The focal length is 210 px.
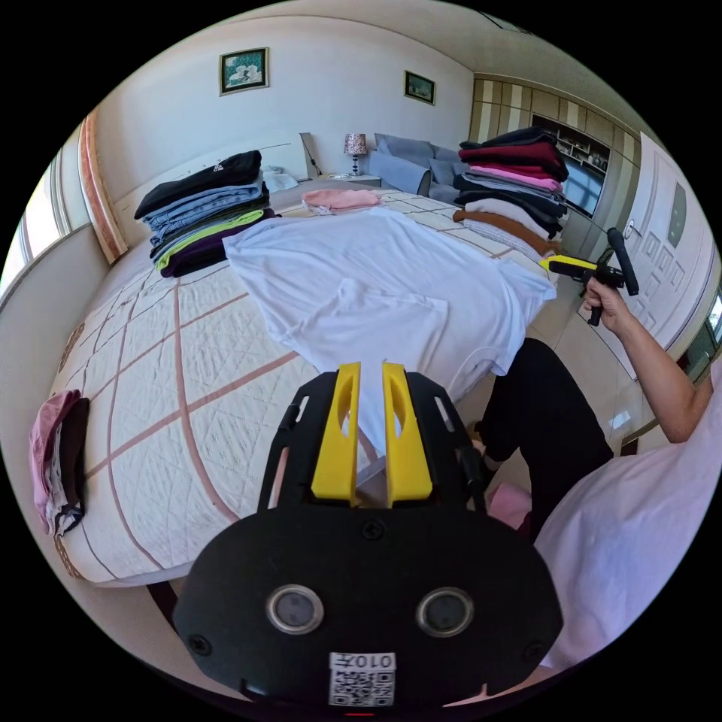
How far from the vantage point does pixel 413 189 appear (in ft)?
4.874

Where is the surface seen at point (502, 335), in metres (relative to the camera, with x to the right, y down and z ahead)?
(0.271, -0.062, 0.359)

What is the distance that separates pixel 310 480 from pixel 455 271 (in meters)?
0.450

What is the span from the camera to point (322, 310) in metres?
0.301

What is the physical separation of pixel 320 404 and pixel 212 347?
0.891 feet

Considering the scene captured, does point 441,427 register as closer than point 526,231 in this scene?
Yes

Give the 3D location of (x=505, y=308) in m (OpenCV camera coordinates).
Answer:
(0.286, -0.119, 0.362)

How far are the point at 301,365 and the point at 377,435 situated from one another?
12.4 cm

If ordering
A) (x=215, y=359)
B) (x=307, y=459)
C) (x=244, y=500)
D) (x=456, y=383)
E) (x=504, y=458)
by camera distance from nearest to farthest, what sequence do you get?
(x=307, y=459) → (x=244, y=500) → (x=215, y=359) → (x=456, y=383) → (x=504, y=458)

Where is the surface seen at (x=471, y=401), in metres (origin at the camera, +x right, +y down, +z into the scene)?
(0.459, 0.149, 0.833)

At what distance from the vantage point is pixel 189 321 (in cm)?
30.5

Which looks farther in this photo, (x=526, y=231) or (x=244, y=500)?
(x=526, y=231)

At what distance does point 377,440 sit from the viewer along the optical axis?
24.3cm

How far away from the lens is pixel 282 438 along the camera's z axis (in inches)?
3.05

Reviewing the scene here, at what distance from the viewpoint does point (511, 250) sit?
496mm

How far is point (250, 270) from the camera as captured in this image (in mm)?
375

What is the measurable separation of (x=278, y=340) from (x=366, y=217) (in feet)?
1.863

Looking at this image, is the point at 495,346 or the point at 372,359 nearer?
the point at 372,359

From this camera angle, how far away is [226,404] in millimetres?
217

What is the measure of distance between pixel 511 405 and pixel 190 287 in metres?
0.788

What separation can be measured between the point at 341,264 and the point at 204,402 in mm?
335

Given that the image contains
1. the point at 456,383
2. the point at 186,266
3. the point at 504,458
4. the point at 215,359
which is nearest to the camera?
the point at 215,359

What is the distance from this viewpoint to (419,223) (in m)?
0.538
